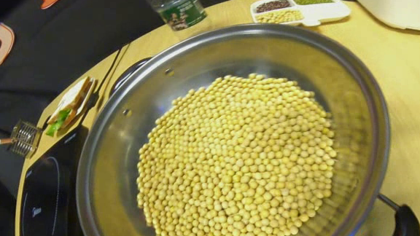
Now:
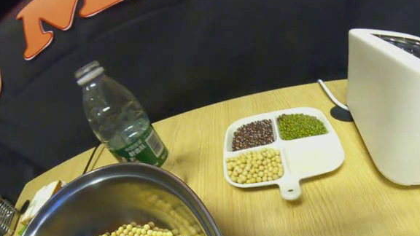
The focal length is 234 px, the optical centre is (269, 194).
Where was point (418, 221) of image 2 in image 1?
[415, 48]
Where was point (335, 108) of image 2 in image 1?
out of view
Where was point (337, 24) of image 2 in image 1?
out of view
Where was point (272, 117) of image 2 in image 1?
out of view
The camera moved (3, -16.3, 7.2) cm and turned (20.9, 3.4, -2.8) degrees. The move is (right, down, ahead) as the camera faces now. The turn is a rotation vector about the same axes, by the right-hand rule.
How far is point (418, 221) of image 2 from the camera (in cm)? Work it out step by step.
In image 1: (415, 48)
Lens distortion: too large to triangulate
Estimated depth ~ 22.8 cm
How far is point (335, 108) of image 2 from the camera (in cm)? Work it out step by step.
In image 1: out of view, so can't triangulate
Estimated depth ~ 39.2 cm
